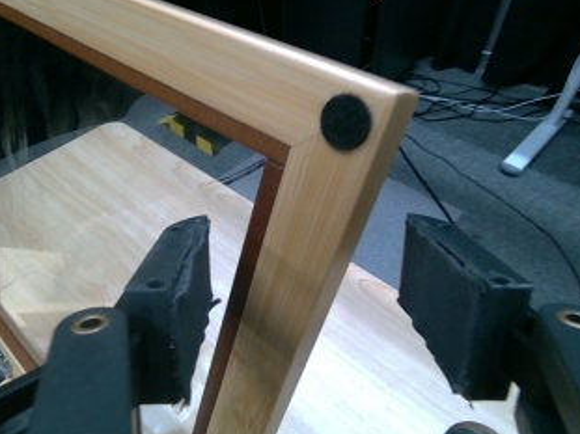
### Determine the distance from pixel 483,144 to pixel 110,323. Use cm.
171.0

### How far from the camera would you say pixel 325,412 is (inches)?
11.8

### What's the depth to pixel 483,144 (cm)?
156.6

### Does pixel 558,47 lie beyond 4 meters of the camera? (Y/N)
N

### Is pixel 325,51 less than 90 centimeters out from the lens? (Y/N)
N

